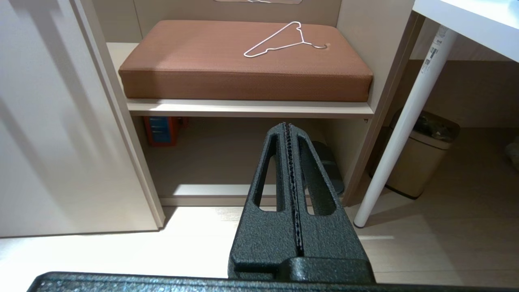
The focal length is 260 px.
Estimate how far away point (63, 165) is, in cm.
67.0
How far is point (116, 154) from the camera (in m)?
0.661
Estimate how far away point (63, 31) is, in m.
0.471
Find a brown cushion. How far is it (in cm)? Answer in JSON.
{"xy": [243, 60], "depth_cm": 72.4}
